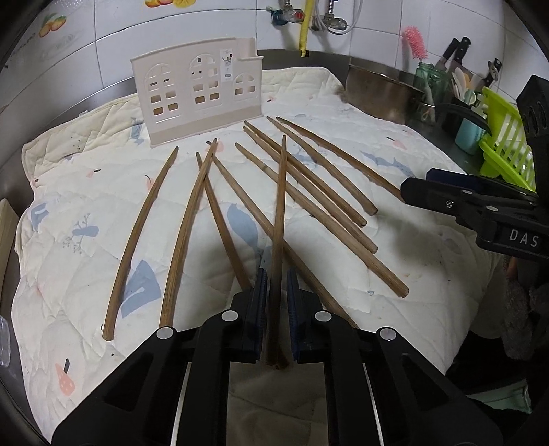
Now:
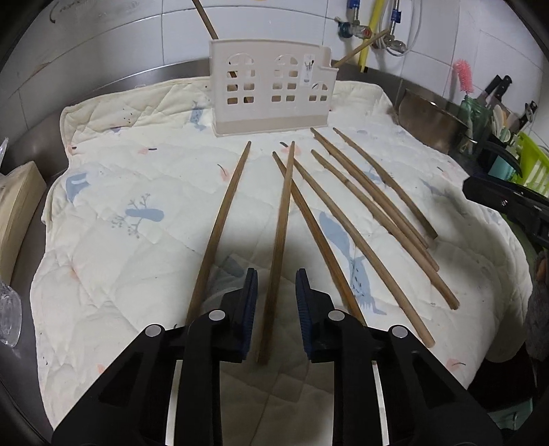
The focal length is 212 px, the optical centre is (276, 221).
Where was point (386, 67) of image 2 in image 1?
[332, 48]
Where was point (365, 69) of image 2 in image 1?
[307, 52]
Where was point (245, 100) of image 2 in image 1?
[170, 108]
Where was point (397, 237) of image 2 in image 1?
[321, 219]
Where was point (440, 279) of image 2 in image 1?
[378, 262]
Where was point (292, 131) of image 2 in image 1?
[223, 128]
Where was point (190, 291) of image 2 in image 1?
[112, 294]
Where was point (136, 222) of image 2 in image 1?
[79, 240]
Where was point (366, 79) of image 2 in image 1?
[308, 62]
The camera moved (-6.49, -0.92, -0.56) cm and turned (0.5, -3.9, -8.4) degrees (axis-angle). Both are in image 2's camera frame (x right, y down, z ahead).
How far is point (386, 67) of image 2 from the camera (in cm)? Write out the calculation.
In image 1: (332, 48)
Lens distortion: too large to triangulate
Estimated depth ≈ 43.3 cm
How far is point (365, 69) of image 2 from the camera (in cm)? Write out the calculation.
In image 1: (307, 52)
Lens distortion: too large to triangulate
Estimated depth ≈ 39.9 cm
